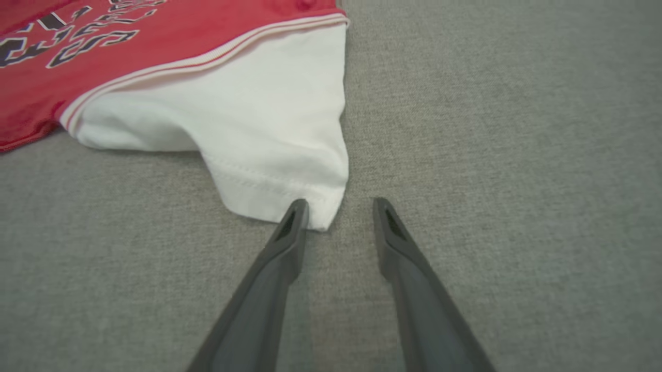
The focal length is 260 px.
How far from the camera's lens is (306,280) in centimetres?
8.6

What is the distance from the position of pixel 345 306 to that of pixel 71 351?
0.321 feet

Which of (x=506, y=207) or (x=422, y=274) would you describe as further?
(x=506, y=207)

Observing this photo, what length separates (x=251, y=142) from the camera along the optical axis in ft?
0.34

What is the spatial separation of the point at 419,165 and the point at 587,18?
0.17 m

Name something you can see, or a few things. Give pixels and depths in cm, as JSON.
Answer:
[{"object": "white sleeve", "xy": [258, 129], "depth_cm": 11.4}]

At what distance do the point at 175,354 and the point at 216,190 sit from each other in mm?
58

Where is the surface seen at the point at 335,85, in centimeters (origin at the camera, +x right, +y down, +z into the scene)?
(0.3, -4.8, 12.4)

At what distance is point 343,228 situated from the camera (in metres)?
0.09

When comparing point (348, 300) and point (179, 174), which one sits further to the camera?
point (179, 174)

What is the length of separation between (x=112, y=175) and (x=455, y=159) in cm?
15.1

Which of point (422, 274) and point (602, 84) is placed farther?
point (602, 84)

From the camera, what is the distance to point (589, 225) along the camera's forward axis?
8.6 cm

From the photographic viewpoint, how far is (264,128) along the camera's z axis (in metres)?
0.11

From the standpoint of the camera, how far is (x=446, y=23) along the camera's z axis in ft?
0.51

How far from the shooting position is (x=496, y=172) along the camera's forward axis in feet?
0.33

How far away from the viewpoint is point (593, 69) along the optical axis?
0.415 feet

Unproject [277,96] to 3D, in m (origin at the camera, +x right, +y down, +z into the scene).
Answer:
(-0.025, -0.042, 0.120)
